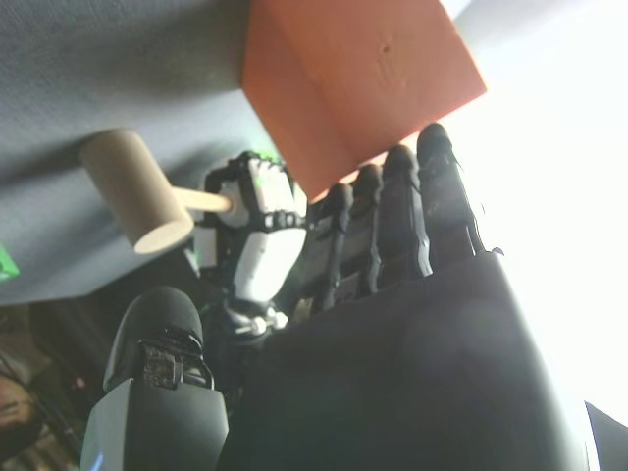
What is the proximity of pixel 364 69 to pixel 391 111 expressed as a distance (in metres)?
0.03

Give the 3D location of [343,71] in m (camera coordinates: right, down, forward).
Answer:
(0.004, -0.096, 0.172)

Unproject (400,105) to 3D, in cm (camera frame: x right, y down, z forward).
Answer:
(3.6, -8.0, 17.9)

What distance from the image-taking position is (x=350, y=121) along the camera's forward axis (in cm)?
17.2

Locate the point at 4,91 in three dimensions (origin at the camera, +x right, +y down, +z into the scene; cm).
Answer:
(-14.3, -6.9, 13.4)

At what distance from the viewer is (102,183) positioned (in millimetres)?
200

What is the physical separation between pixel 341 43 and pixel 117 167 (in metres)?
0.15

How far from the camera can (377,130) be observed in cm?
17.4

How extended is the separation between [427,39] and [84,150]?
22.0cm

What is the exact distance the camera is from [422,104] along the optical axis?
0.18m

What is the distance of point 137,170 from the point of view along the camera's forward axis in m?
0.21

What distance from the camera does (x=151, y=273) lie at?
812mm

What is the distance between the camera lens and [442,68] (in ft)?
0.61

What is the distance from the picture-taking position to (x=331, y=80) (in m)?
0.17

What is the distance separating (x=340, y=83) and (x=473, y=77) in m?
0.08

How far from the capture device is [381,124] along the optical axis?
0.17 meters
